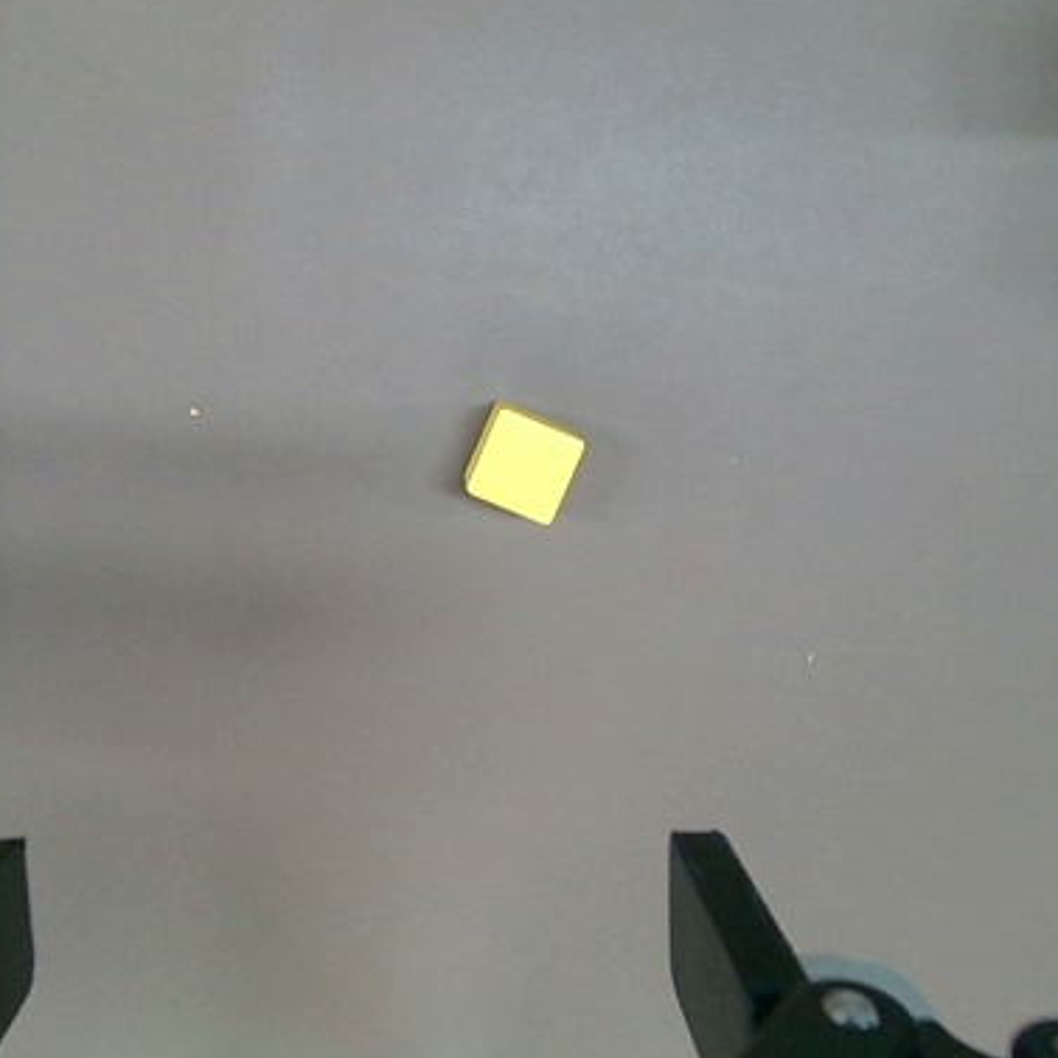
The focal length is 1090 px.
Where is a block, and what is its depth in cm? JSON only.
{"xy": [526, 464], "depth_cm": 58.2}
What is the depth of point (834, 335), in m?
0.61
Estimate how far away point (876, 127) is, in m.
0.60
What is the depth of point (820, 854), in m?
0.66
